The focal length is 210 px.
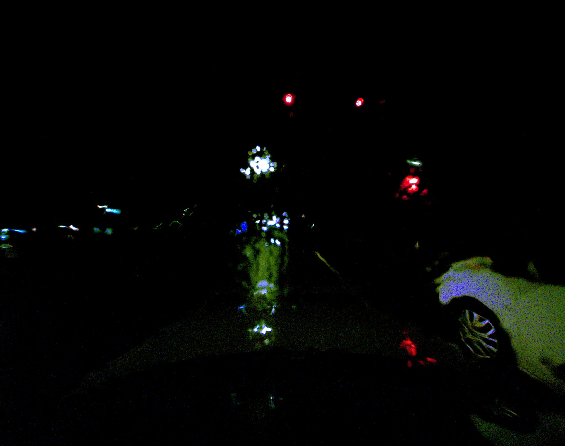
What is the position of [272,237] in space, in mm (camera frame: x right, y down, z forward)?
(-1841, 2018, 28409)

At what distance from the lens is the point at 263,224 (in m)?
28.5

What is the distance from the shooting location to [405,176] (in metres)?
9.52

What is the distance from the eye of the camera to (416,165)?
8654 millimetres

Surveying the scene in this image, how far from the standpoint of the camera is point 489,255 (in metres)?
2.22

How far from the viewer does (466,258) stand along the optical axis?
2.40m

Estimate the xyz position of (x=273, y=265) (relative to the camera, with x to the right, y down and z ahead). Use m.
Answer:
(-0.49, 1.56, 7.58)

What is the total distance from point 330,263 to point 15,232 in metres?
49.9

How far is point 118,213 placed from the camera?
18670 mm

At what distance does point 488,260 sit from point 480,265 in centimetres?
10

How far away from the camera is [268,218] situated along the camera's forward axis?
28563mm

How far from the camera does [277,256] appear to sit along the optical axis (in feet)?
30.3

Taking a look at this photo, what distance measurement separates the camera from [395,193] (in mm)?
18754

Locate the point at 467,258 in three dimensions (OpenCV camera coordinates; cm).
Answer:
(210, 42, 245)

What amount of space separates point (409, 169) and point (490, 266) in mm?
8245
